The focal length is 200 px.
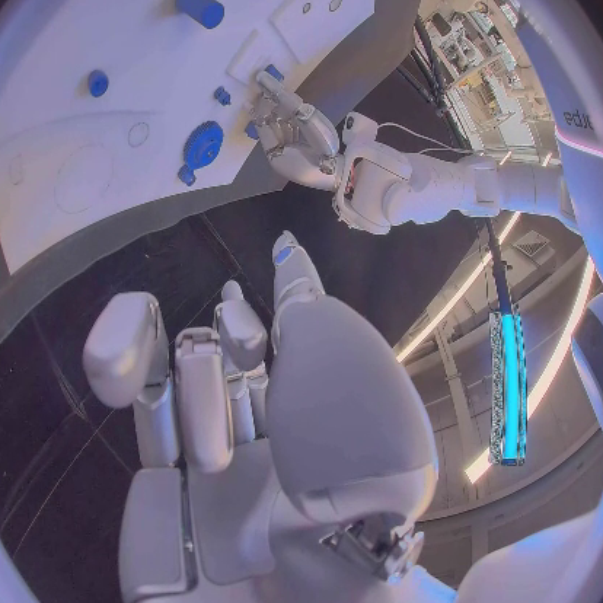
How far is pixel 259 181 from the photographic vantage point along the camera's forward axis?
537 millimetres

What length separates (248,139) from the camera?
0.313 meters

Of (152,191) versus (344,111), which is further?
(344,111)

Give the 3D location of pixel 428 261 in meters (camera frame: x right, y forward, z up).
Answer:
(0.862, 1.174, 0.228)

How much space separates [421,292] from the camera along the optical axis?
4.031ft

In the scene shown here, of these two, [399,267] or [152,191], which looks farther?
[399,267]

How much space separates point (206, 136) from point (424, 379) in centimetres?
340.4

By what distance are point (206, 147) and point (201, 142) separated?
0.035 feet

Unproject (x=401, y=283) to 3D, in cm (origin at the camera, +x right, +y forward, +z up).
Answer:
(64.6, 118.9, 10.1)

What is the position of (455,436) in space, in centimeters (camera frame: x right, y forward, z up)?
(224.4, 206.3, -148.7)

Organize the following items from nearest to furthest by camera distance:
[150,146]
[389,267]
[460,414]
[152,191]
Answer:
1. [150,146]
2. [152,191]
3. [389,267]
4. [460,414]

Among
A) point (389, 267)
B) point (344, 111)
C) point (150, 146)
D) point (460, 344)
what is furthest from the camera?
point (460, 344)

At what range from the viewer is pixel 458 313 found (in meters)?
2.731

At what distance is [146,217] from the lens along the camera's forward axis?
0.231m

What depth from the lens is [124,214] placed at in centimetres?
18.3

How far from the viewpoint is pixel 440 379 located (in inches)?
95.91

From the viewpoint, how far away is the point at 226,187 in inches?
15.68

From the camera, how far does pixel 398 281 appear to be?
46.63 inches

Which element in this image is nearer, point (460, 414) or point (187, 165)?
point (187, 165)

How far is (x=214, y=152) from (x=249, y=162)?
0.182 metres

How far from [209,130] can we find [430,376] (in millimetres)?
3401

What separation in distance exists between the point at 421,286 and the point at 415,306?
0.121 m

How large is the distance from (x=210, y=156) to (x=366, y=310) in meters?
1.128
